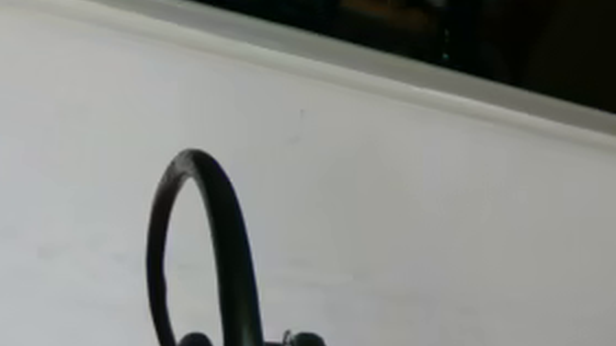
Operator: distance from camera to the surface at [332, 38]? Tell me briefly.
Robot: The surface at [332, 38] sits about 0.697 m away.
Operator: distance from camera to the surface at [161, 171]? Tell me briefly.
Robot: The surface at [161, 171] sits about 0.618 m away.
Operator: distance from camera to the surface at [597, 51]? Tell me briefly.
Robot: The surface at [597, 51] sits about 0.807 m away.
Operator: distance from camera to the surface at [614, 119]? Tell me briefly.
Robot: The surface at [614, 119] sits about 0.781 m away.
